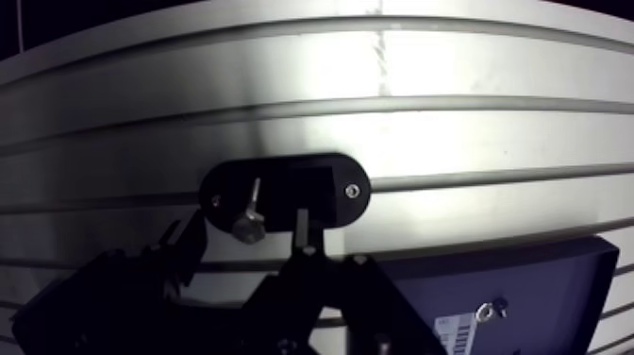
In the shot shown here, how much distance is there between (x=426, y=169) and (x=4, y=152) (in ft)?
1.08

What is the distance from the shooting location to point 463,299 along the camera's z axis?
0.24 metres

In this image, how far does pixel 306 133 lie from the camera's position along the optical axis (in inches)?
8.45

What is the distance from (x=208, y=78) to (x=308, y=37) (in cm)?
6.5

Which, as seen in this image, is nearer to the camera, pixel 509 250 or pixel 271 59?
pixel 271 59

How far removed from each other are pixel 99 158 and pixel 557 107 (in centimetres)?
32.4

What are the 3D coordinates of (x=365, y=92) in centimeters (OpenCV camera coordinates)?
(3.1, -5.6, 20.8)

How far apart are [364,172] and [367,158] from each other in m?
0.01

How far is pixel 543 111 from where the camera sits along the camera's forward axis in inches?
8.22

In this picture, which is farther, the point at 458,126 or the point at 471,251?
the point at 471,251

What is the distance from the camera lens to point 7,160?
218 mm

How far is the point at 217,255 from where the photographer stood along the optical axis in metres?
0.23

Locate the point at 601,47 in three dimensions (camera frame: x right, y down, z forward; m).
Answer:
(0.222, -0.108, 0.197)

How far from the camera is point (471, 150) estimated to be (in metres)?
0.22

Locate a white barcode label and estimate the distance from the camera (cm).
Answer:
(456,329), 24.4 cm

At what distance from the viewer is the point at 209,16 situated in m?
0.20

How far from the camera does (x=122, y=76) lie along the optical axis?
0.20 m
